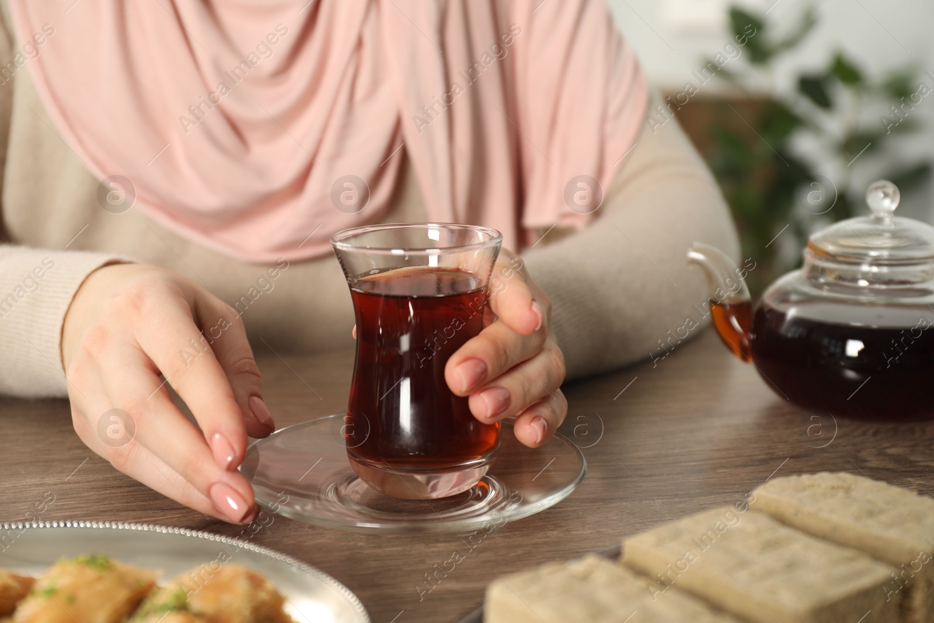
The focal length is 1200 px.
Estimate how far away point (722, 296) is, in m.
0.52
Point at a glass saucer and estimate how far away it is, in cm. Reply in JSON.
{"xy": [352, 504], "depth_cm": 39.2}
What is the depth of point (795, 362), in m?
0.48
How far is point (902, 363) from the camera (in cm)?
46.2
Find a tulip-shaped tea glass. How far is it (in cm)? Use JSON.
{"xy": [413, 354], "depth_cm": 39.9}
